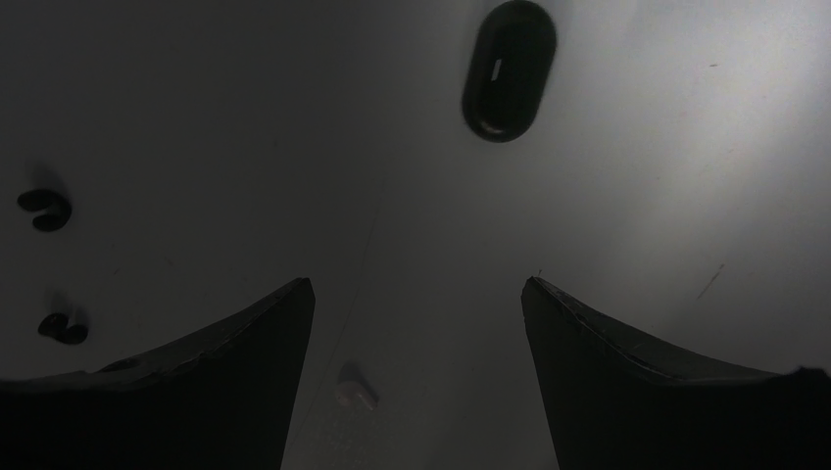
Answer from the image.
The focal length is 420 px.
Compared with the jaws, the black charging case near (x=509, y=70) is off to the right.
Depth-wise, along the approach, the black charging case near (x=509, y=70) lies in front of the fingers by 4 in.
